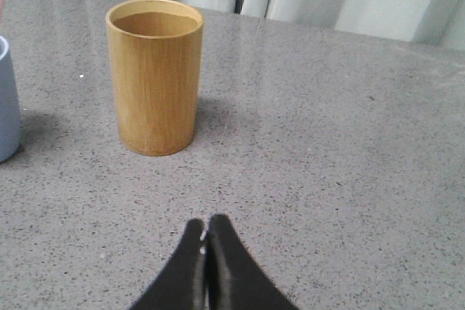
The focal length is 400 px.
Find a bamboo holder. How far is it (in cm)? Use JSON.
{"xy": [156, 75], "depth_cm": 33.5}
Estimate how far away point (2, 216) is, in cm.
33.1
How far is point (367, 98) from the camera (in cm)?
51.1
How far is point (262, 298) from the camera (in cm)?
7.4
